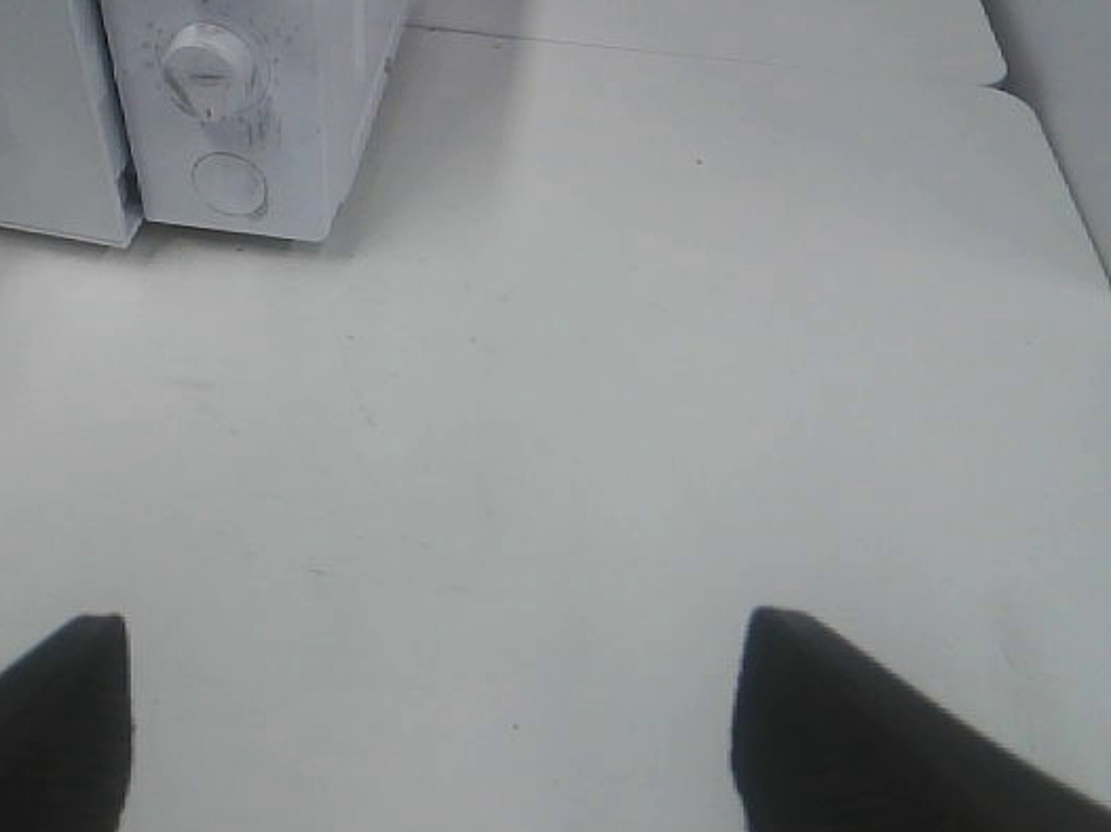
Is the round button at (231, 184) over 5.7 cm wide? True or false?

False

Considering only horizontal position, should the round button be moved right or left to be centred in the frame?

Right

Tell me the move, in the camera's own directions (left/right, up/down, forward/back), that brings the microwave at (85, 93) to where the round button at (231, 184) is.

Right: 6.0 cm, down: 3.4 cm and forward: 2.6 cm

